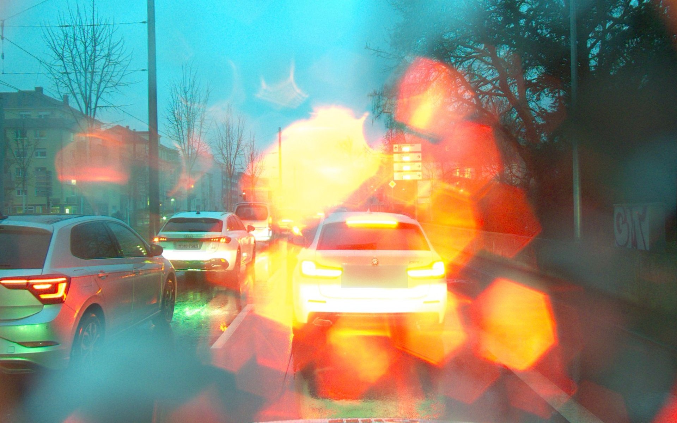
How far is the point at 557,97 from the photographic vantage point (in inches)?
608

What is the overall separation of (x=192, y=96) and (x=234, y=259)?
45.5 ft

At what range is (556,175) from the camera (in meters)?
16.2

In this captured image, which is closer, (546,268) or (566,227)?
(546,268)

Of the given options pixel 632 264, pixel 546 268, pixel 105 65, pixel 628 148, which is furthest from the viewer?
pixel 105 65

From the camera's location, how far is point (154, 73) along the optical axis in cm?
1898

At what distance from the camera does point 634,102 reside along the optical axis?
10841 mm

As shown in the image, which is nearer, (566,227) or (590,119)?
(590,119)

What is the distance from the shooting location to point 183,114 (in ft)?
78.2

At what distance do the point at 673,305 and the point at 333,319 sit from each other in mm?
5035

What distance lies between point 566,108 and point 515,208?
4.48 m

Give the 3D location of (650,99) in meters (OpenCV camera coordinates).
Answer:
(4.80, -1.62, 8.93)

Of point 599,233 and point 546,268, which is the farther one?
point 599,233

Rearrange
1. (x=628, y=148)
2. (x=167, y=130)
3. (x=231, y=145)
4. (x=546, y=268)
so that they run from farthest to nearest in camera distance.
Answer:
(x=231, y=145)
(x=167, y=130)
(x=628, y=148)
(x=546, y=268)

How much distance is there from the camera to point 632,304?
29.2ft

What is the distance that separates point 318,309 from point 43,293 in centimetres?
266

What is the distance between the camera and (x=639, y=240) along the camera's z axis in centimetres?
1065

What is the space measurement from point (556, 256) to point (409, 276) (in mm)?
6823

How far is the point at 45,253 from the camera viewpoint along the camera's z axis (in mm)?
4592

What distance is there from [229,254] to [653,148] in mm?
8143

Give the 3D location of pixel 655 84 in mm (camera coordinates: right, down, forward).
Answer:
(4574, -1725, 8363)

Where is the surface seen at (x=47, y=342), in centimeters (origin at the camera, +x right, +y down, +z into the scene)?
(-233, 100, 446)

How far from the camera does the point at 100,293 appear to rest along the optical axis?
510 centimetres
